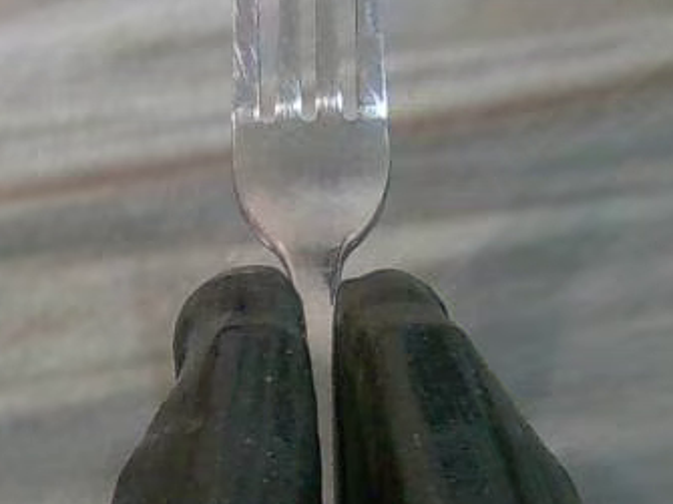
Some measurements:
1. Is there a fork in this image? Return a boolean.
True
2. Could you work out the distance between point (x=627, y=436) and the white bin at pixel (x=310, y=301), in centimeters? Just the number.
Not in frame.
